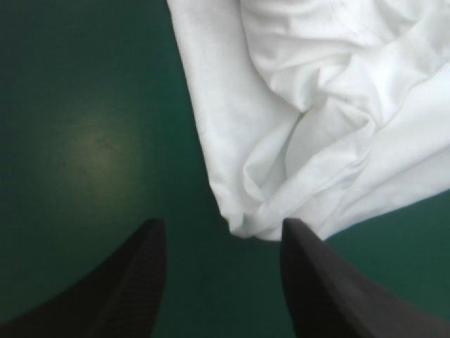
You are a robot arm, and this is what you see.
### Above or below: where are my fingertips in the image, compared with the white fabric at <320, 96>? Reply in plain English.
In the image, the fingertips are below the white fabric at <320, 96>.

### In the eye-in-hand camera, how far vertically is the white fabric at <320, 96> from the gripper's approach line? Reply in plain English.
Shift 34 millimetres up to line up.

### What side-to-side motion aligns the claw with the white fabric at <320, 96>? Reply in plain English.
About 51 millimetres to the right, I think.

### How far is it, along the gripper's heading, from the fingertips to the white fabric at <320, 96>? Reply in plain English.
80 millimetres in the pointing direction.

